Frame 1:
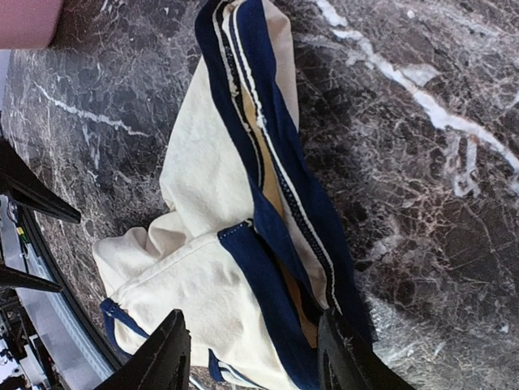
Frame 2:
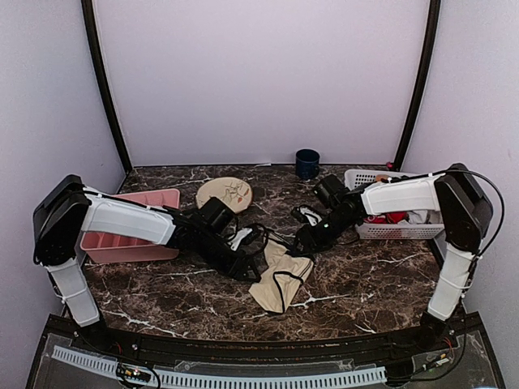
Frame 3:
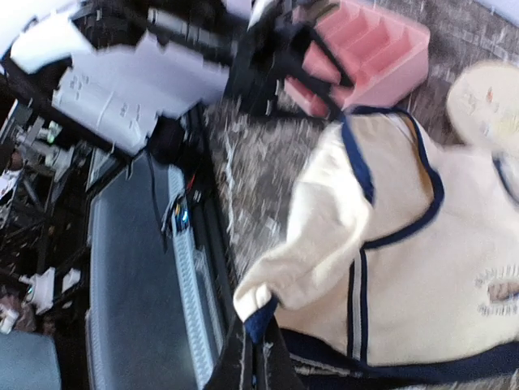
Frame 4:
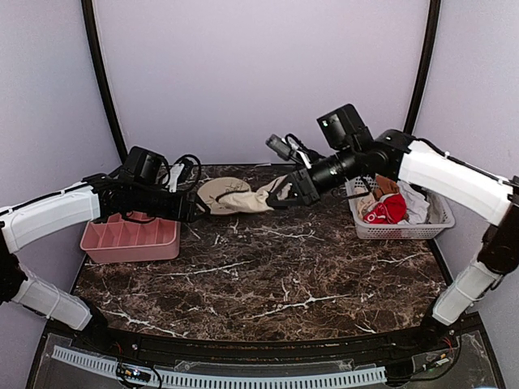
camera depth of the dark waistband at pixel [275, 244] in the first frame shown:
3.8 in
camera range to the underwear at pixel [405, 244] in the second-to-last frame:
11.1 in
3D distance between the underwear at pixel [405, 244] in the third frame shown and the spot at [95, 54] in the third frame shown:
27.4 in
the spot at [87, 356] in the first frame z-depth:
12.0 in
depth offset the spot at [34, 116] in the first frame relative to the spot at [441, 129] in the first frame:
7.7 in
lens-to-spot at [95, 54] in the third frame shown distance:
20.3 in
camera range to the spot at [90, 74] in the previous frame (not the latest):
21.8 in
